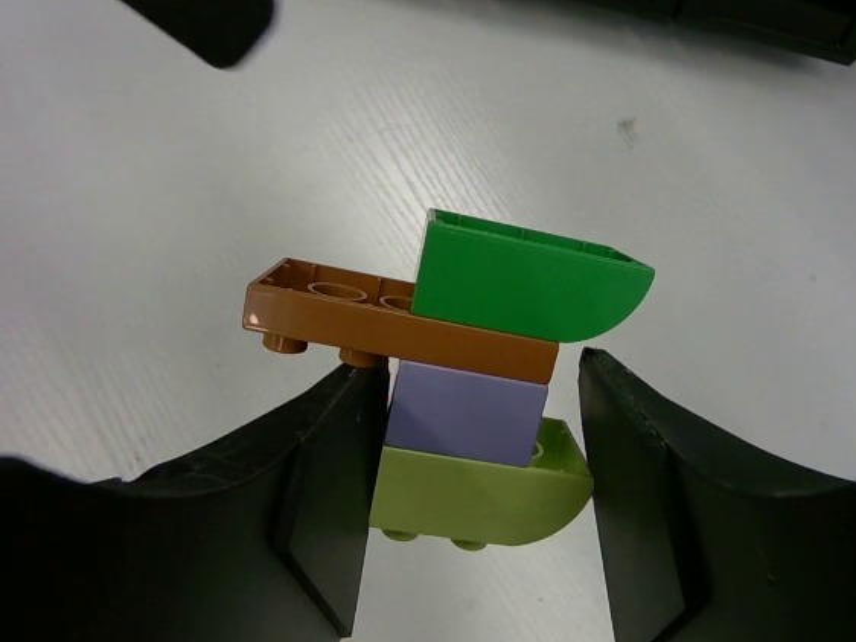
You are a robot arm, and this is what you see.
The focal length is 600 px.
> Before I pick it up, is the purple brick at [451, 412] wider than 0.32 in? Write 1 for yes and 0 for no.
1
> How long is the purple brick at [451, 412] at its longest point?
3 cm.
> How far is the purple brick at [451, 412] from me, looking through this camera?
That's 12 cm.
